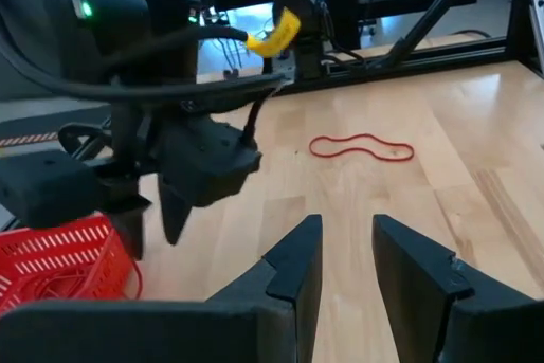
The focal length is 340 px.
| finger alignment to the red basket @ (68, 261) | Left 268 millimetres, down 148 millimetres. |
| fingers to the red basket @ (68, 261) forward along the tool axis | 202 millimetres. |
